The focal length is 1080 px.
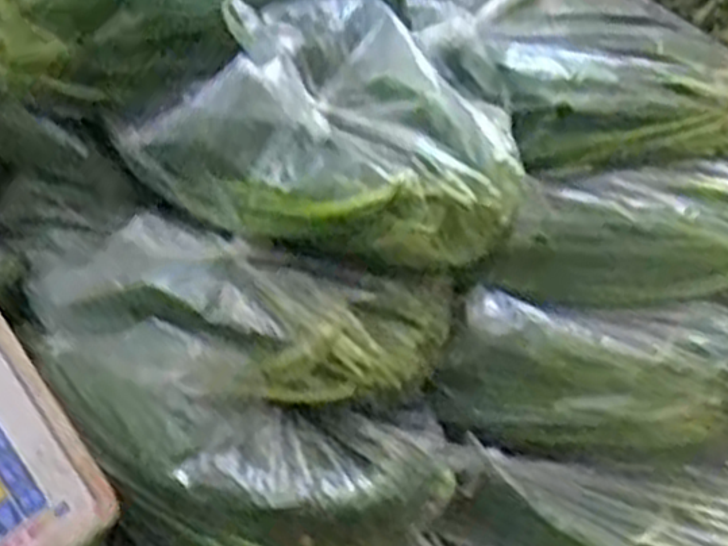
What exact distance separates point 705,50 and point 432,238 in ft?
1.275

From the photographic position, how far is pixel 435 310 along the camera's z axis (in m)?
0.896

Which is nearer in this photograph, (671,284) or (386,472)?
(386,472)

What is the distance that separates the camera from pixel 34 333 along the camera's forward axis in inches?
37.00

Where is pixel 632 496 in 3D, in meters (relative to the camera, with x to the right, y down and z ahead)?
(0.224, 0.186, 0.911)

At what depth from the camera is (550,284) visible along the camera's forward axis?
0.985 m

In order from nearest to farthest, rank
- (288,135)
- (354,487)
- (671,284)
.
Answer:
(354,487), (288,135), (671,284)

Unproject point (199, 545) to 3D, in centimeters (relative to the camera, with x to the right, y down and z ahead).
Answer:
(-12.4, 20.4, 80.3)

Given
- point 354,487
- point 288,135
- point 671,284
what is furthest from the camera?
point 671,284

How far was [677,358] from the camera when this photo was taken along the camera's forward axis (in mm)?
925

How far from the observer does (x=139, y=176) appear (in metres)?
0.922

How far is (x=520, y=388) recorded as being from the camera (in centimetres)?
92.0

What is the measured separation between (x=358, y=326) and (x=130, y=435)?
0.196 meters

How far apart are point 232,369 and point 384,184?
187 millimetres

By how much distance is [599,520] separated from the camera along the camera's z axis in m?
0.895

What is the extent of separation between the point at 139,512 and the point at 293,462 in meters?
0.134

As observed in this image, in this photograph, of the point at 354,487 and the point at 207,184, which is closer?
the point at 354,487

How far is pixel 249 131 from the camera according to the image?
83.8 centimetres

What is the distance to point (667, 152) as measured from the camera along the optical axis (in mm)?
1009

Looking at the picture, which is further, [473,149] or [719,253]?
[719,253]

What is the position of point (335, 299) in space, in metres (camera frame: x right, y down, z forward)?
(-0.022, 0.021, 0.844)

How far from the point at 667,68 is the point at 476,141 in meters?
0.253

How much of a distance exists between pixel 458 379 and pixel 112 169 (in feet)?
1.171
